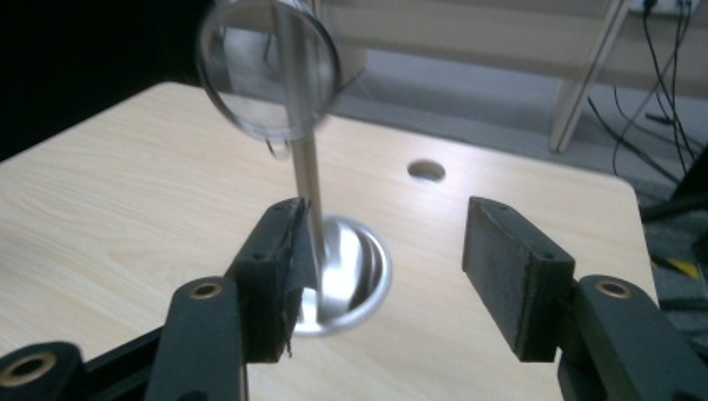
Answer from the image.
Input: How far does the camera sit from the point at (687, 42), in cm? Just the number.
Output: 125.1
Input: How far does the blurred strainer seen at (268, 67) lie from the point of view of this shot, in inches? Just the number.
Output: 7.7
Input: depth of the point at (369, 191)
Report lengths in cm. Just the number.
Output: 44.5
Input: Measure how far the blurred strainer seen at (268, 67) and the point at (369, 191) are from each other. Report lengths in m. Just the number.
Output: 0.265
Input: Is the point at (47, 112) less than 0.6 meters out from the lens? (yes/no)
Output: no
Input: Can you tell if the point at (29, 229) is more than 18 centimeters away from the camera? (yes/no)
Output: yes
